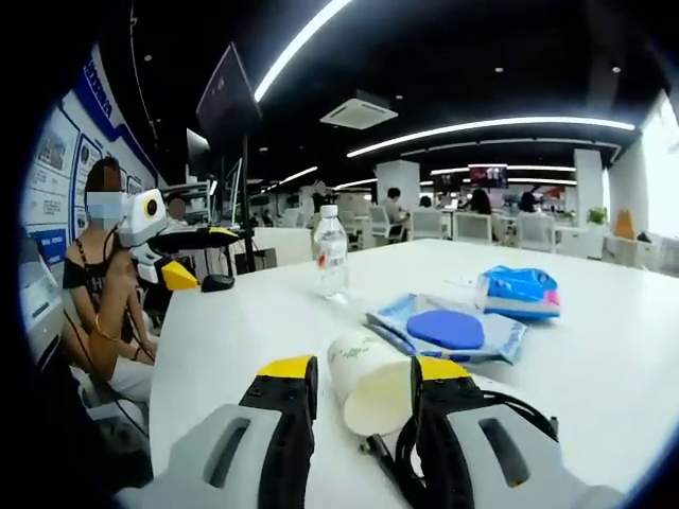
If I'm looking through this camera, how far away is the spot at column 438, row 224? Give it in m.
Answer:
Roughly 2.84 m from the viewpoint.
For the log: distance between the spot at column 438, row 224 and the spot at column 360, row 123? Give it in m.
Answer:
Approximately 2.15 m.
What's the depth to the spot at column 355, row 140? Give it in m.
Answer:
The depth is 4.41 m.
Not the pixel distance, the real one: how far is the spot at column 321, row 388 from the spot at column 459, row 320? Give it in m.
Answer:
Roughly 0.20 m.
